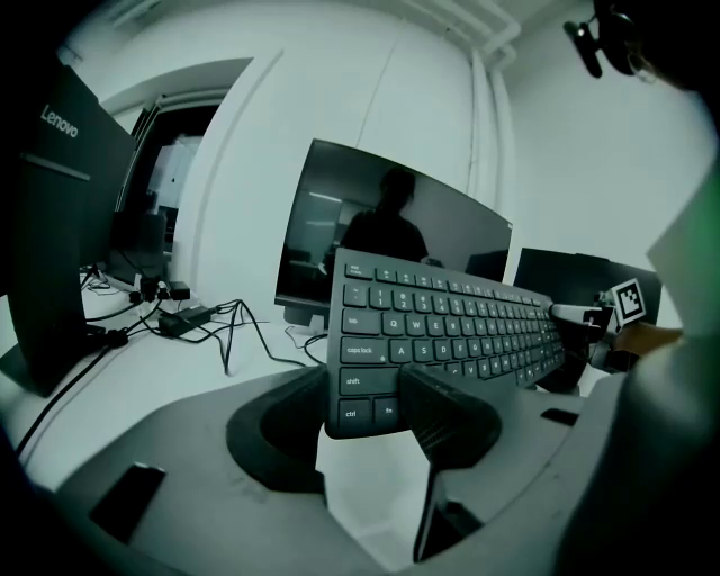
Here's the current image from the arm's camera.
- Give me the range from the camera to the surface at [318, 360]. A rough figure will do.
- Close to 343 mm.
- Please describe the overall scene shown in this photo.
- A gripper with dark jaws holds a dark keyboard above a white desk. Several monitors stand on the desk, with black cables spread across the left side. The wall behind is pale, with pipes running along it and a window or opening on the left.
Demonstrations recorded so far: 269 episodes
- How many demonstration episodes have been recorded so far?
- A total of 269 episodes have been recorded so far.
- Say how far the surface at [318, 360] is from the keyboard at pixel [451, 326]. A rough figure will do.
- 309 mm or so.
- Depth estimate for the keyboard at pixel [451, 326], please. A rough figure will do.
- I'd say 113 mm.
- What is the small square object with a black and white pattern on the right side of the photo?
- It appears to be a printed visual marker of the kind used for tracking.
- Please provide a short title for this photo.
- Gripper Work at an Office Desk
